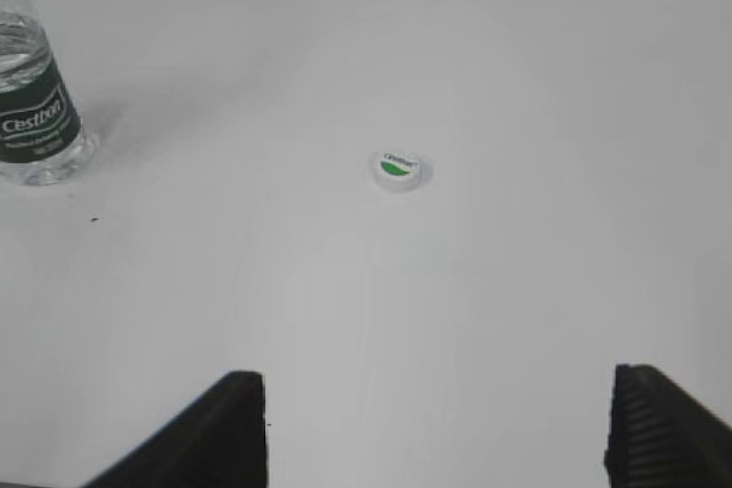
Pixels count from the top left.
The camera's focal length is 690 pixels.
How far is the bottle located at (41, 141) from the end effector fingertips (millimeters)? About 380mm.
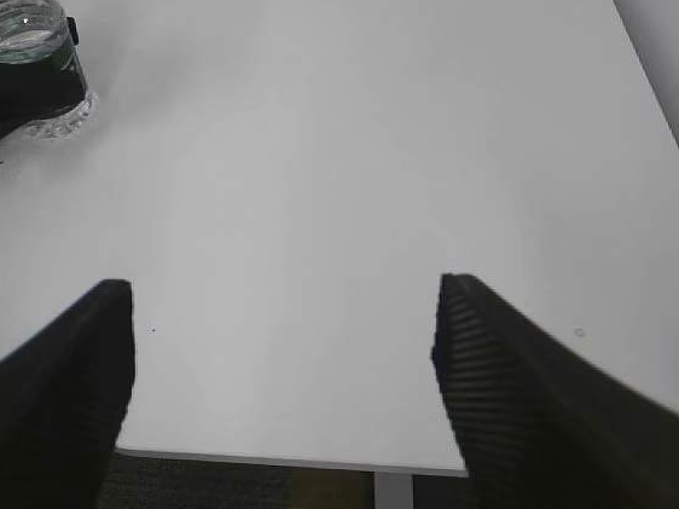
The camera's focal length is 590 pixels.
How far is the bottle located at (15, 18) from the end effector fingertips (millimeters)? About 327mm.
